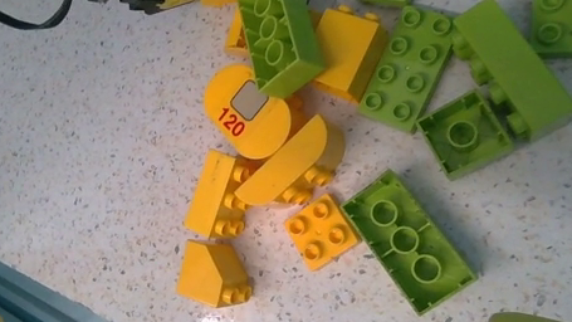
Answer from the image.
Q: Turn this picture through a half turn: is the flat green brick @ (x=414, y=242) then on the right or left of it?
A: left
Q: Is the flat green brick @ (x=414, y=242) the wrong answer to 'which is more to the left in this image, the flat green brick @ (x=414, y=242) or the orange wedge?'
A: yes
